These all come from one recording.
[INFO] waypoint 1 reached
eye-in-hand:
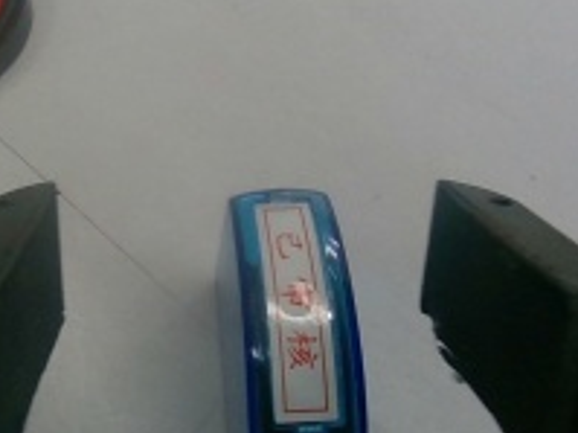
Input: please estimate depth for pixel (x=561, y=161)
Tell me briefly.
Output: About 7.7 inches.
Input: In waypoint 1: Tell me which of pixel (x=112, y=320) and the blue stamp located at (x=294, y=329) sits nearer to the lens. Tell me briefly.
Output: The blue stamp located at (x=294, y=329) is closer to the camera.
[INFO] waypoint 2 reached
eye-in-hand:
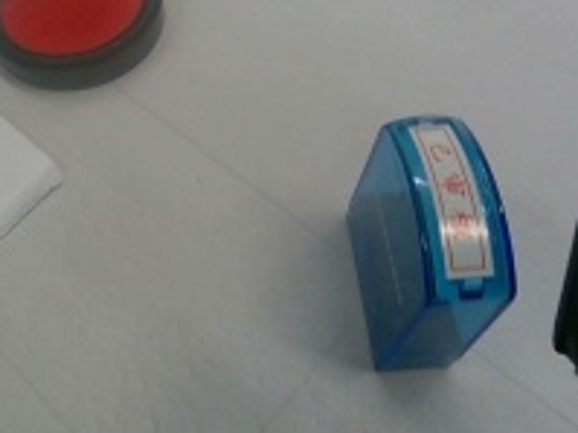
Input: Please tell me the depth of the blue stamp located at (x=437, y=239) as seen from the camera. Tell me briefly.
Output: 5.5 inches.
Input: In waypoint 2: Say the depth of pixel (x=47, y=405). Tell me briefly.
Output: Maybe 6.8 inches.
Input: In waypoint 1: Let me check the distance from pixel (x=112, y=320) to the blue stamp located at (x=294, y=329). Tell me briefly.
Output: Looks like 2.8 inches.
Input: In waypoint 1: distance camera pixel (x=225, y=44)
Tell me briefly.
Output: It's 7.9 inches away.
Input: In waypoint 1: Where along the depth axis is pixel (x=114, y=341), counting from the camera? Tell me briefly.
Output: About 6.2 inches from the camera.
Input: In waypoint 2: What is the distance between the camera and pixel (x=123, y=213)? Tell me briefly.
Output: About 7.9 inches from the camera.
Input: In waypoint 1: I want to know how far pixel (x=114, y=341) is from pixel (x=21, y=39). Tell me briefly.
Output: The distance is about 4.0 inches.
